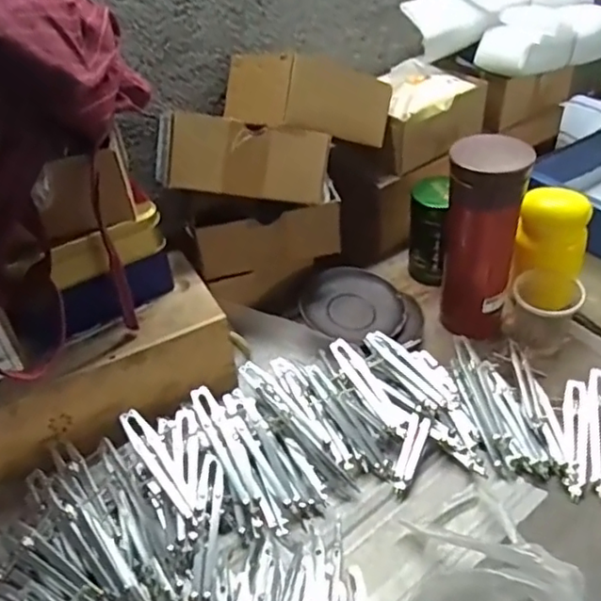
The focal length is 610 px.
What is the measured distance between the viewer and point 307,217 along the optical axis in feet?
2.070

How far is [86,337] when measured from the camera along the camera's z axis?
1.841ft

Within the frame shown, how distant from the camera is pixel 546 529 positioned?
49.4 centimetres

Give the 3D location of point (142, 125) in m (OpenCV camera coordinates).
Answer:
(-0.169, -0.188, 0.657)

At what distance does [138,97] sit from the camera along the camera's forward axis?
0.510 m

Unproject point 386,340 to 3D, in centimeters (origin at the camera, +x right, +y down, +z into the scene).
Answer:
(8.7, 4.0, 61.5)

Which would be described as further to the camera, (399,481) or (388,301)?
(388,301)

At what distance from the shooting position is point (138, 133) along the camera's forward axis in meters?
0.659

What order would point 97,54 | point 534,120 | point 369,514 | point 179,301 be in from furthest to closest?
point 534,120, point 179,301, point 369,514, point 97,54

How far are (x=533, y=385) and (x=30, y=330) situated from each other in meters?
0.462

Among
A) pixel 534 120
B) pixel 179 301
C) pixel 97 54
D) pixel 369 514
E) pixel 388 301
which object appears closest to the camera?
pixel 97 54

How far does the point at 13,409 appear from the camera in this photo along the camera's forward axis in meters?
0.516

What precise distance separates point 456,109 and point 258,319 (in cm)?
35.0

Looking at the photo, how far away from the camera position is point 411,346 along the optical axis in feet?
2.032

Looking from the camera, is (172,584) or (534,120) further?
(534,120)

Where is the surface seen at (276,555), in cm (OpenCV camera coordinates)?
(-1.9, 20.5, 49.2)

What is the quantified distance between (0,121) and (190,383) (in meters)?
0.276

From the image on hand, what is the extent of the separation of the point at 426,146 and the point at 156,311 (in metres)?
0.381

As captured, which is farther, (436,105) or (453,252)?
(436,105)

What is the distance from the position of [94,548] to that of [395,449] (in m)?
0.268

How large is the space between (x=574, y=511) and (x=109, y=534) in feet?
1.248

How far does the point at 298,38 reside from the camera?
711 millimetres

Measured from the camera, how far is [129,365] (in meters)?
0.556
